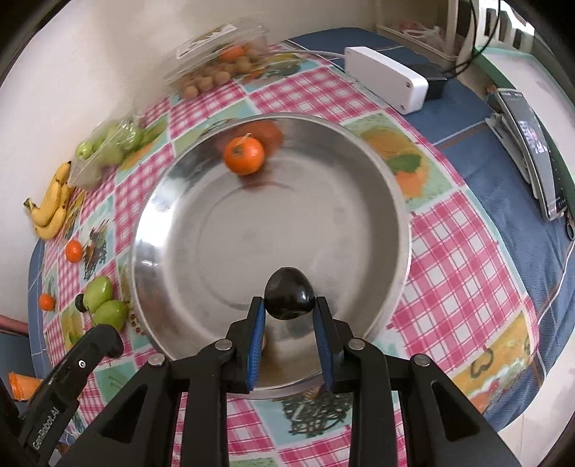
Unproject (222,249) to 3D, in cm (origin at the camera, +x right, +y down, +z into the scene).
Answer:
(-5.6, 0.3, 18.7)

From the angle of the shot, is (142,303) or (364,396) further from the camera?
(142,303)

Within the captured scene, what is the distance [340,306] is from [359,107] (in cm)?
21.3

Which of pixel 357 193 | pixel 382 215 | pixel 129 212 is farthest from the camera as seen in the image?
pixel 129 212

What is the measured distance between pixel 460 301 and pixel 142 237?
28.3 cm

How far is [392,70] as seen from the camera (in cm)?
15.8

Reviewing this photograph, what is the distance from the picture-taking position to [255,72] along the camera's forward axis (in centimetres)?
27.1

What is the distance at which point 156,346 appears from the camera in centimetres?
13.9

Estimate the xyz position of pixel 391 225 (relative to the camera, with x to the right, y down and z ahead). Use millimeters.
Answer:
(70, -14, 133)

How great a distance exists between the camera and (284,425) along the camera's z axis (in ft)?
0.426

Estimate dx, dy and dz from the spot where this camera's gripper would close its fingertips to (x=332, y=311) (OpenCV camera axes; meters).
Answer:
(0.032, 0.010, 0.023)

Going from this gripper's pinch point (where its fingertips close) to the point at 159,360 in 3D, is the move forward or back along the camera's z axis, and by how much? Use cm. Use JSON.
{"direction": "back", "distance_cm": 6.5}

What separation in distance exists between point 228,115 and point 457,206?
27.8cm

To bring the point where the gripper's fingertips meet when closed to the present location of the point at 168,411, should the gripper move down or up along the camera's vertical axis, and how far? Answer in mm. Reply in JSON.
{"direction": "down", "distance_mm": 19}

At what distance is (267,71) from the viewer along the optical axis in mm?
263

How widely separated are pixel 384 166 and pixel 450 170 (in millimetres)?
89

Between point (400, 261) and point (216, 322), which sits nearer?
point (400, 261)

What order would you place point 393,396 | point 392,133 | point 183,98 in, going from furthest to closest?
point 183,98 → point 392,133 → point 393,396

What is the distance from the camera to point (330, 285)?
0.158m

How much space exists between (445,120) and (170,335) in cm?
36.0

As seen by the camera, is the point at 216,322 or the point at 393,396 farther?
the point at 216,322

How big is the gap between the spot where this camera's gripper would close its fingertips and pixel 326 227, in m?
0.073

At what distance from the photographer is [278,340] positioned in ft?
0.505

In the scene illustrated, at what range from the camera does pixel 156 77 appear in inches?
11.26

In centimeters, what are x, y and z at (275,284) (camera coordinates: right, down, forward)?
(-0.6, 2.0, 11.7)

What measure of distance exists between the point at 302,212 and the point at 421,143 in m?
0.145

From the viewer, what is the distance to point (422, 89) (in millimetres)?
154
